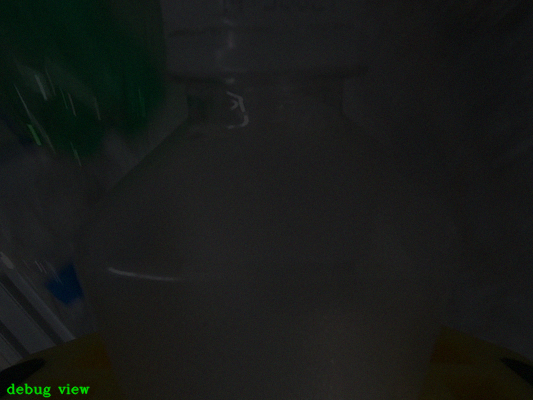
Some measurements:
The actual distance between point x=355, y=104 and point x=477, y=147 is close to 5.9 cm.
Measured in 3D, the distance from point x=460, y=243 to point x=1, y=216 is 26.3 cm.
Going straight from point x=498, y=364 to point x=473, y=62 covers 13.1 cm.
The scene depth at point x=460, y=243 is 15.7 cm.
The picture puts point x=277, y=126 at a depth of 7.4 cm.
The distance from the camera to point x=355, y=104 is 15.3 cm.
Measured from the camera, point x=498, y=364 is 6.0 cm away.
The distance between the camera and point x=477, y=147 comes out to 14.8 cm.
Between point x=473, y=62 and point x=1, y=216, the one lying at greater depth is point x=1, y=216.
